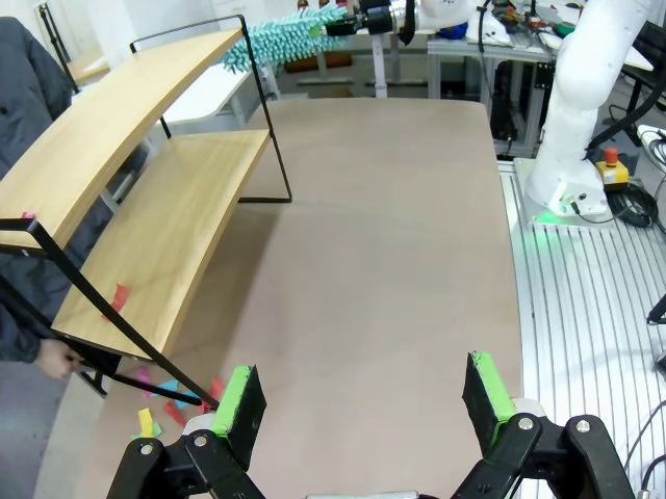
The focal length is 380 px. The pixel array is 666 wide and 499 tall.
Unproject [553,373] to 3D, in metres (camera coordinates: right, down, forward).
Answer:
(0.379, 0.207, 0.568)

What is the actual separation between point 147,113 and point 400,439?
1.475ft

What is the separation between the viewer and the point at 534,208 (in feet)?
2.64

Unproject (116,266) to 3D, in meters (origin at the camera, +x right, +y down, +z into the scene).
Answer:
(-0.289, 0.014, 0.436)

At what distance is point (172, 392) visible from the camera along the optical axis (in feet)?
1.59

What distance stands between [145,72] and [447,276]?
515 millimetres

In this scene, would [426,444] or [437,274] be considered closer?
[426,444]

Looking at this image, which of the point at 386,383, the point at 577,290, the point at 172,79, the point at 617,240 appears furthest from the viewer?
the point at 617,240

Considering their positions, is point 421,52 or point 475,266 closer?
point 475,266

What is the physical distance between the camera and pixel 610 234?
731mm

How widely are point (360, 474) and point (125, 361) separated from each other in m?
0.40

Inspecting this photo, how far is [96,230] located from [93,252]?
186 mm

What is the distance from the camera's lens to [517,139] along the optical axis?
6.548 ft

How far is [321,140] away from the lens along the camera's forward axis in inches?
32.41

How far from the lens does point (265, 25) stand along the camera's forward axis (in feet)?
2.31

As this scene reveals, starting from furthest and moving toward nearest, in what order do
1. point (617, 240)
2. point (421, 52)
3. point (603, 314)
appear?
1. point (421, 52)
2. point (617, 240)
3. point (603, 314)

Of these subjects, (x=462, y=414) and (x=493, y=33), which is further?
(x=493, y=33)

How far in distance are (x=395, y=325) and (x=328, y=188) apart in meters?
0.32

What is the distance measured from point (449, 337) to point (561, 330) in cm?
29.5

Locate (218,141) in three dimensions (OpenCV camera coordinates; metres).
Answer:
(-0.196, -0.188, 0.583)

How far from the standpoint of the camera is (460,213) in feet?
2.09

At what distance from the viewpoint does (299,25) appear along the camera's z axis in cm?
68.9

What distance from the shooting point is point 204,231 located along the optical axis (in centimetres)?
45.3
